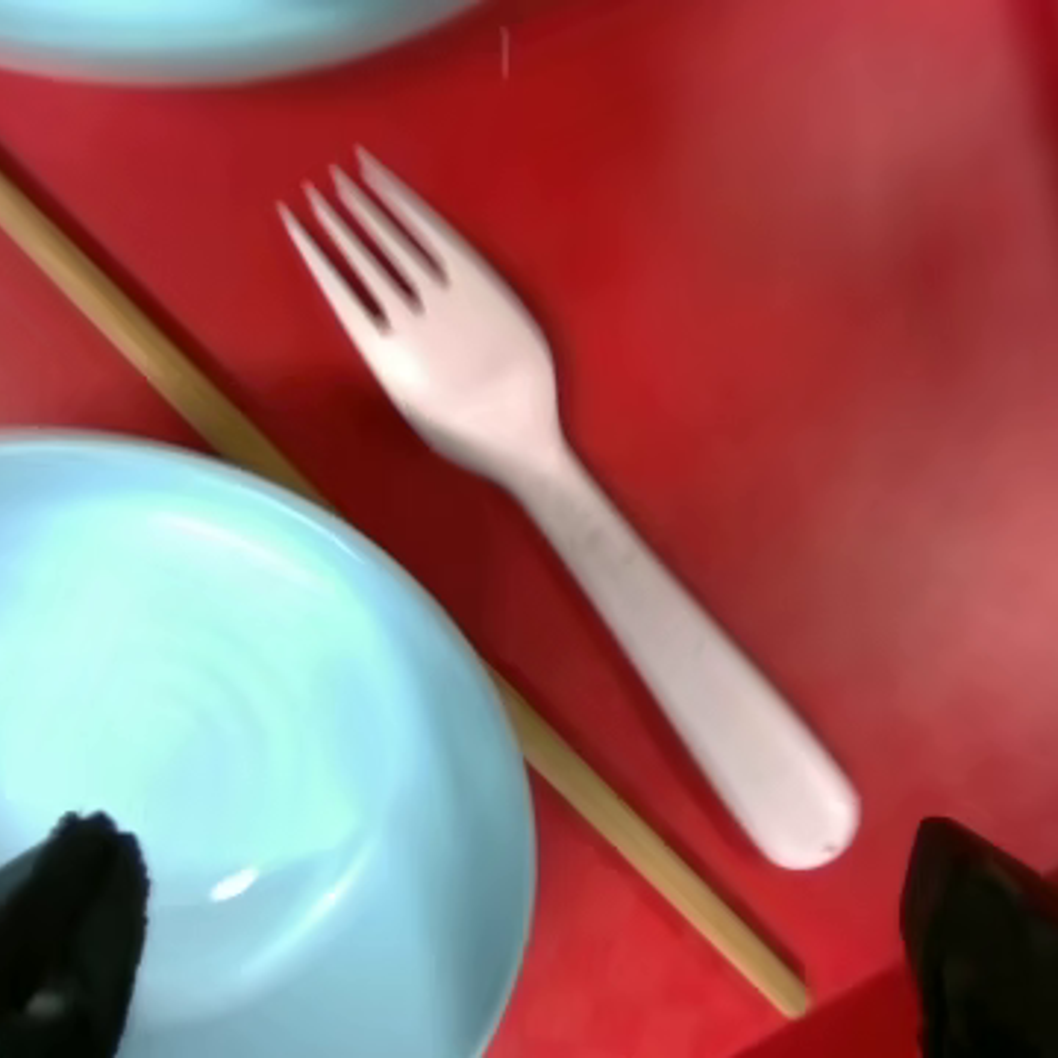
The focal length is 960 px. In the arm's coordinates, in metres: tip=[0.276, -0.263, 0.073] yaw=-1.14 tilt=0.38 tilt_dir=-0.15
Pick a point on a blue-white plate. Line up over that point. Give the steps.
Blue-white plate: pixel (30, 627)
Spot straight below the gripper: (441, 698)
Offset right in the picture ≈ -0.066 m
Offset up in the picture ≈ 0.008 m
Picture right, in the arm's axes = (cos(yaw), sin(yaw)) = (cos(-1.14), sin(-1.14)) = (0.418, -0.909)
Picture up, in the arm's axes = (-sin(yaw), cos(yaw)) = (0.909, 0.418)
Move = offset right × picture right + offset up × picture up = -0.066 × (0.418, -0.909) + 0.008 × (0.909, 0.418) = (-0.020, 0.063) m
New position = tip + move = (0.276, -0.263) + (-0.020, 0.063) = (0.256, -0.200) m
Distance to move = √((-0.020)² + 0.063²) = 0.066 m
Lined up to begin with (within 0.02 m)? 0.066 ≥ 0.02, so no
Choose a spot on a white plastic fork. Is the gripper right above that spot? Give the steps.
White plastic fork: pixel (448, 336)
Spot straight below the gripper: (441, 698)
Offset right in the picture ≈ 0.003 m
Offset up in the picture ≈ 0.057 m
Picture right, in the arm's axes = (cos(yaw), sin(yaw)) = (cos(-1.14), sin(-1.14)) = (0.418, -0.909)
Picture up, in the arm's axes = (-sin(yaw), cos(yaw)) = (0.909, 0.418)
Move = offset right × picture right + offset up × picture up = 0.003 × (0.418, -0.909) + 0.057 × (0.909, 0.418) = (0.053, 0.021) m
New position = tip + move = (0.276, -0.263) + (0.053, 0.021) = (0.329, -0.242) m
Distance to move = √(0.053² + 0.021²) = 0.057 m
Lined up (within 0.02 m)? 0.057 ≥ 0.02, so no
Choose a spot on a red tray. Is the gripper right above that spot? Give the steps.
Red tray: pixel (871, 230)
Spot straight below the gripper: (441, 698)
Offset right in the picture ≈ 0.085 m
Offset up in the picture ≈ 0.079 m
Picture right, in the arm's axes = (cos(yaw), sin(yaw)) = (cos(-1.14), sin(-1.14)) = (0.418, -0.909)
Picture up, in the arm's axes = (-sin(yaw), cos(yaw)) = (0.909, 0.418)
Move = offset right × picture right + offset up × picture up = 0.085 × (0.418, -0.909) + 0.079 × (0.909, 0.418) = (0.107, -0.044) m
New position = tip + move = (0.276, -0.263) + (0.107, -0.044) = (0.383, -0.307) m
Distance to move = √(0.107² + (-0.044)²) = 0.116 m
Lined up (within 0.02 m)? 0.116 ≥ 0.02, so no
